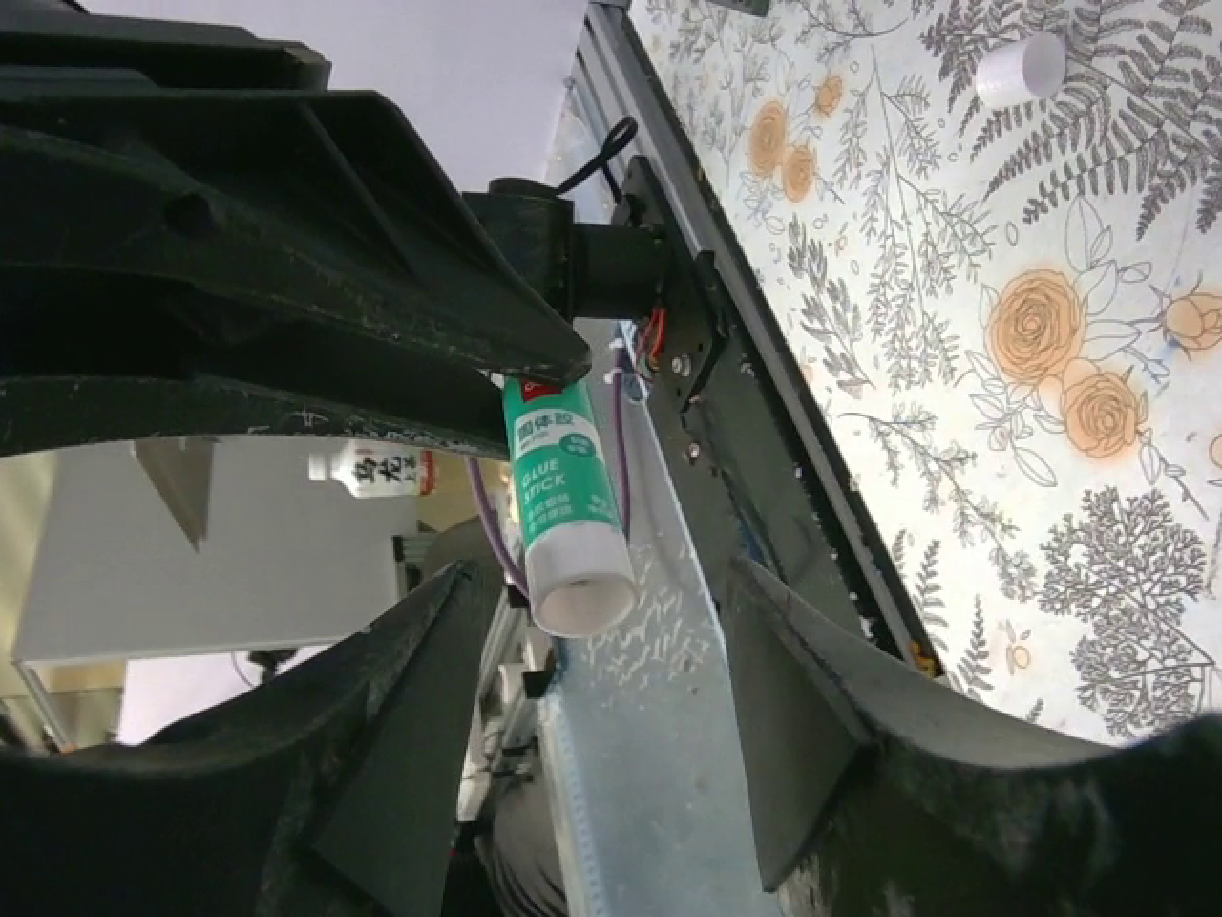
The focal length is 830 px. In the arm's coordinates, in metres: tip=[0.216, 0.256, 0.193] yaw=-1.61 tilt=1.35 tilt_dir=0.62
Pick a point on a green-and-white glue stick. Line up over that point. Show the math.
Green-and-white glue stick: at (579, 568)
Spot straight below the gripper: (602, 569)
Gap right in the picture ≈ 0.006 m, after correcting for the viewing angle (in raw pixels, the point is left of the landing spot)
Gap up in the picture ≈ 0.001 m
Picture right, in the arm's axes = (cos(yaw), sin(yaw)) = (cos(-1.61), sin(-1.61)) = (-0.039, -0.999)
Picture up, in the arm's axes = (-sin(yaw), cos(yaw)) = (0.999, -0.039)
Move = gap right × picture right + gap up × picture up = 0.006 × (-0.039, -0.999) + 0.001 × (0.999, -0.039) = (0.001, -0.006) m
New position = tip + move = (0.216, 0.256) + (0.001, -0.006) = (0.217, 0.250) m
Distance to move = √(0.001² + (-0.006)²) = 0.006 m
Lined up before moving (within 0.02 m)? 0.006 < 0.02, so yes
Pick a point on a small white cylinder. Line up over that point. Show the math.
Small white cylinder: at (1024, 67)
Spot straight below the gripper: (602, 569)
Gap right in the picture ≈ -0.063 m, after correcting for the viewing angle (in raw pixels, the point is right of the landing spot)
Gap up in the picture ≈ 0.149 m
Picture right, in the arm's axes = (cos(yaw), sin(yaw)) = (cos(-1.61), sin(-1.61)) = (-0.039, -0.999)
Picture up, in the arm's axes = (-sin(yaw), cos(yaw)) = (0.999, -0.039)
Move = gap right × picture right + gap up × picture up = -0.063 × (-0.039, -0.999) + 0.149 × (0.999, -0.039) = (0.151, 0.057) m
New position = tip + move = (0.216, 0.256) + (0.151, 0.057) = (0.367, 0.313) m
Distance to move = √(0.151² + 0.057²) = 0.161 m
Lined up before moving (within 0.02 m)? 0.161 ≥ 0.02, so no
